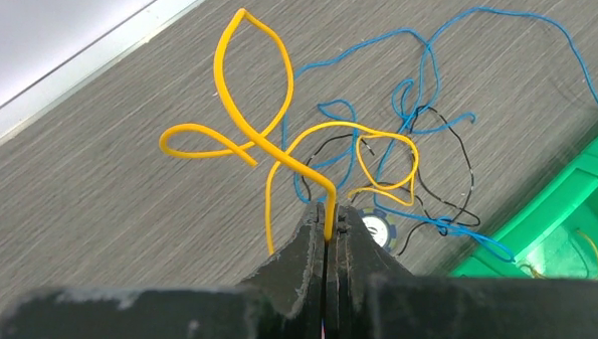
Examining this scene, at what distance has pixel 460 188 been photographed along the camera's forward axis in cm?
34.1

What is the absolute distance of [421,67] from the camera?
358 mm

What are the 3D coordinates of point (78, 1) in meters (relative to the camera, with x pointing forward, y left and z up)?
(0.337, 0.164, 0.126)

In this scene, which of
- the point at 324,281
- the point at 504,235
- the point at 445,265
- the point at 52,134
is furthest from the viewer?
the point at 52,134

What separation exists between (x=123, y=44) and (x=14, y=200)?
14.5 centimetres

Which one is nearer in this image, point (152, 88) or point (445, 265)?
point (445, 265)

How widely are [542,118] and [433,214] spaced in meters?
0.129

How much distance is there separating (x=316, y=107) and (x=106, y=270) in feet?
0.656

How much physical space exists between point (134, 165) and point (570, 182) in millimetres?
331

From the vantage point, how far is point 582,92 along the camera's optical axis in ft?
1.163

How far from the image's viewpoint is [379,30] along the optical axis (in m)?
0.366

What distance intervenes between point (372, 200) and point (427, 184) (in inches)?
1.86

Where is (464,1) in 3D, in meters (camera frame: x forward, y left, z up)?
(0.370, -0.148, 0.150)

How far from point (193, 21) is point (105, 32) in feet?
0.239

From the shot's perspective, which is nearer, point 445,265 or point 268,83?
point 445,265

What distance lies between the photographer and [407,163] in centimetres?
34.5

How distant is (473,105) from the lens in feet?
1.159

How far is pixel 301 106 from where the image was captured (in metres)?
0.355

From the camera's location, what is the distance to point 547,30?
1.196 feet

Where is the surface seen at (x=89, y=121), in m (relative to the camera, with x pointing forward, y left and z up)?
(0.355, 0.162, 0.038)

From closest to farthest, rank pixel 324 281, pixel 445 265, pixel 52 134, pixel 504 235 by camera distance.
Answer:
pixel 324 281
pixel 504 235
pixel 445 265
pixel 52 134

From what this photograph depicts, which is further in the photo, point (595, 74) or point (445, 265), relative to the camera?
point (595, 74)

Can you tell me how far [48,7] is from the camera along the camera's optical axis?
1.065 ft
